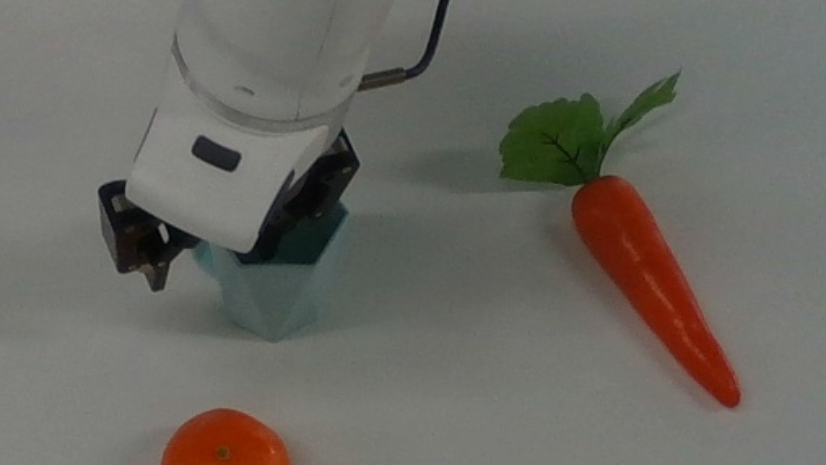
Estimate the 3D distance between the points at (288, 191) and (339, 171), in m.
0.066
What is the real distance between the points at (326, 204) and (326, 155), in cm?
4.0
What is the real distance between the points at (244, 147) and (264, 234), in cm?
20.6
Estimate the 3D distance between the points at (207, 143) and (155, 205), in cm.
3.6
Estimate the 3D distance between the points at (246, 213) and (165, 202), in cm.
3.6
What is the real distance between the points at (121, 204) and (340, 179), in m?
0.123
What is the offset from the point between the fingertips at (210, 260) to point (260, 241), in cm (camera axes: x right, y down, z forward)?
3.0, -1.2, 0.2
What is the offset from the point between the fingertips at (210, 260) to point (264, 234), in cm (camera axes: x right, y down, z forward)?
3.2, -1.4, -0.9
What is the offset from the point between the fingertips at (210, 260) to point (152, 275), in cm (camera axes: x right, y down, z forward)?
-3.2, 1.1, -2.9
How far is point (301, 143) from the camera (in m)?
0.646
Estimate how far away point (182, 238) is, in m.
0.778
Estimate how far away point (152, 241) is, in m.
0.800
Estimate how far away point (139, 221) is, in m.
0.758
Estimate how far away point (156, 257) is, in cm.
79.6
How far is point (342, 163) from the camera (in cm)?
78.0
